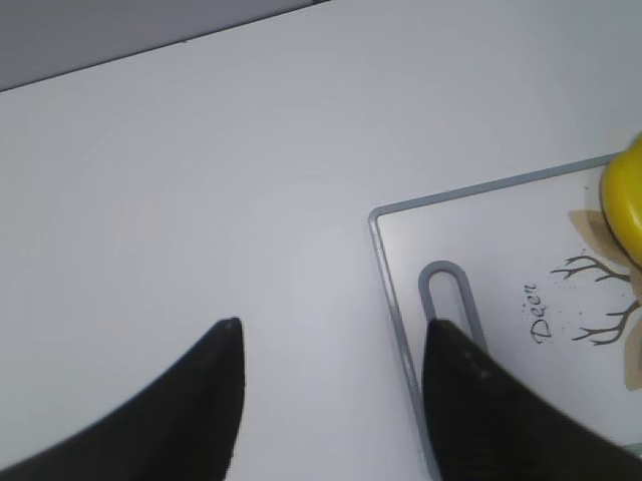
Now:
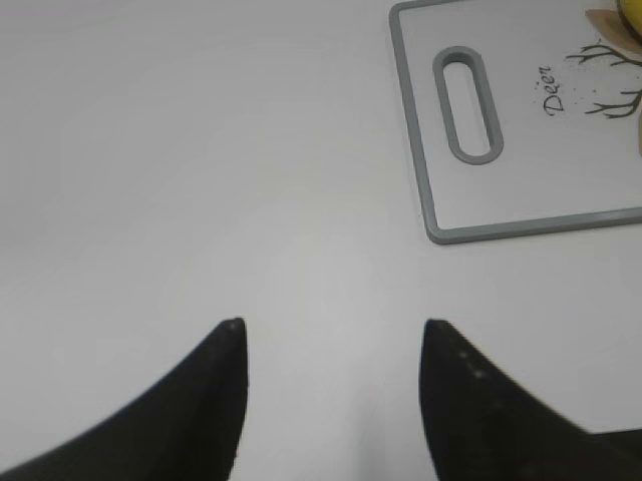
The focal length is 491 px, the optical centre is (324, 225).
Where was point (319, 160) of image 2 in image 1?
[319, 396]
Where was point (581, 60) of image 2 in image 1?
[565, 275]
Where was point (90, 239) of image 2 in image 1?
out of view
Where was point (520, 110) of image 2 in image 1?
[508, 338]
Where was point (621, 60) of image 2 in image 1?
[606, 274]
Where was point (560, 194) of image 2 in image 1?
hidden
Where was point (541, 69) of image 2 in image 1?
[526, 288]
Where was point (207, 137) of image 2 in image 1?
hidden
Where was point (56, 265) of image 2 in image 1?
out of view
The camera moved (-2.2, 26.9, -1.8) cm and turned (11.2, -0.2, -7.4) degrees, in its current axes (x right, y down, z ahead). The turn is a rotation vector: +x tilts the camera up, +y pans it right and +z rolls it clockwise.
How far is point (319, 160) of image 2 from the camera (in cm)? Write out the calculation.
Match in image 1: (319, 396)
Lens distortion: small
Corrected for the turn = (319, 396) rotated by (-11.2, 0.2, 7.4) degrees = (290, 511)
Shift in y = 511 − 160 = 351 px
Pixels from centre = 511 − 225 = 286 px
Depth = (focal length × move down − pixels from centre × move ahead) ÷ shift = (491 × 26.9 − 286 × (-1.8)) ÷ 351 = (13207.9 − (-514.8)) ÷ 351 = 13722.7 ÷ 351 = 39.1 cm
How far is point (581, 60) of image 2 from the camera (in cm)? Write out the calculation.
Match in image 1: (565, 275)
Lens distortion: small
Corrected for the turn = (565, 275) rotated by (-11.2, 0.2, 7.4) degrees = (563, 408)
Shift in y = 408 − 60 = 348 px
Pixels from centre = 408 − 225 = 183 px
Depth = (focal length × move down − pixels from centre × move ahead) ÷ shift = (491 × 26.9 − 183 × (-1.8)) ÷ 348 = (13207.9 − (-329.4)) ÷ 348 = 13537.3 ÷ 348 = 38.9 cm
